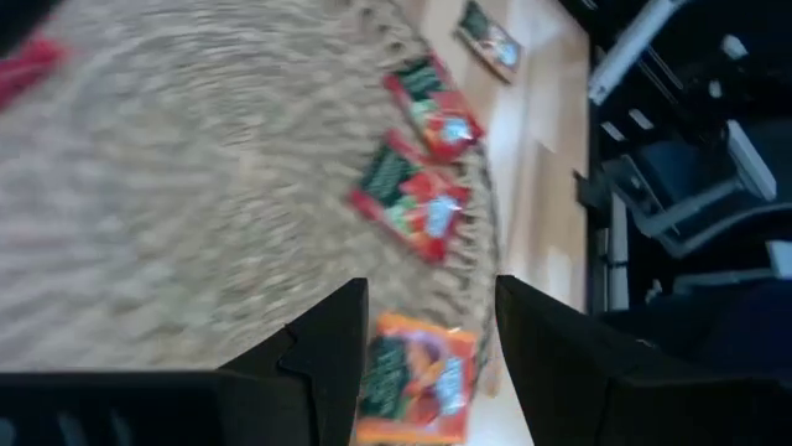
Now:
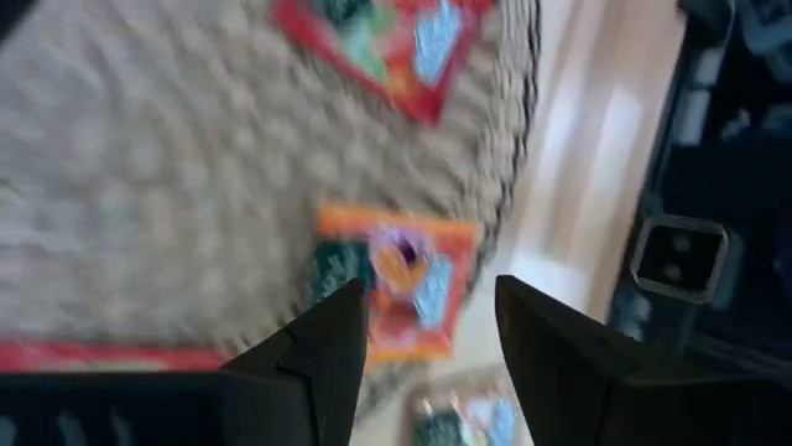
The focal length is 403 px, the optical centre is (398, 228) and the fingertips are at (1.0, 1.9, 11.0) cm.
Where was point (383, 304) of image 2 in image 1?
[414, 393]
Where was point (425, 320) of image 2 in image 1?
[444, 409]
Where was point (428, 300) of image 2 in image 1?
[446, 392]
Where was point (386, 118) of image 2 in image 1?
[412, 261]
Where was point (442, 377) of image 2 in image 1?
out of view
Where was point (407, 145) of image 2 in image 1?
[425, 279]
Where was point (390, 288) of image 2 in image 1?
[419, 380]
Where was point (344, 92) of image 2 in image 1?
[387, 245]
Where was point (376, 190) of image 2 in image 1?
[406, 308]
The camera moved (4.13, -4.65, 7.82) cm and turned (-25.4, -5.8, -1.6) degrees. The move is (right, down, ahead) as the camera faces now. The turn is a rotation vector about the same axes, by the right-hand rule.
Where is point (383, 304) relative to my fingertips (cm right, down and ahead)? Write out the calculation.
In image 1: (414, 393)
Lens distortion: small
Corrected for the turn = (414, 393) rotated by (25.4, 5.8, 1.6) degrees = (451, 207)
Disparity in y = 207 - 304 = -97 px
Pixels from centre = 207 - 228 = -21 px
Depth = (focal length · move down - pixels from centre · move ahead) / disparity = (403 · (-4.65) - (-21) · 7.82) / (-97) = (-1873.95 - (-164.22)) / (-97) = -1709.73 / (-97) = 17.6 cm
Right of the camera = (x - centre x) · depth / focal length = (383 - 398) · 17.6 / 403 = -0.7 cm
Down from the camera = (y - centre y) · depth / focal length = (304 - 228) · 17.6 / 403 = 3.3 cm
From the fingertips = (right, down, depth) - fingertips = (-0.7, 3.3, 17.6) - (1.0, 1.9, 11.0) = (-1.7, 1.4, 6.6) cm
Between the fingers? no
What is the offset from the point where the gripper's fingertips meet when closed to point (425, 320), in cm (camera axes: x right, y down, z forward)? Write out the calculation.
In image 1: (444, 409)
Lens distortion: small
Corrected for the turn = (444, 409) rotated by (25.4, 5.8, 1.6) degrees = (478, 222)
Disparity in y = 222 - 320 = -98 px
Pixels from centre = 222 - 228 = -6 px
Depth = (focal length · move down - pixels from centre · move ahead) / disparity = (403 · (-4.65) - (-6) · 7.82) / (-98) = (-1873.95 - (-46.92)) / (-98) = -1827.03 / (-98) = 18.6 cm
Right of the camera = (x - centre x) · depth / focal length = (425 - 398) · 18.6 / 403 = 1.2 cm
Down from the camera = (y - centre y) · depth / focal length = (320 - 228) · 18.6 / 403 = 4.2 cm
From the fingertips = (right, down, depth) - fingertips = (1.2, 4.2, 18.6) - (1.0, 1.9, 11.0) = (0.2, 2.3, 7.6) cm
Between the fingers? no
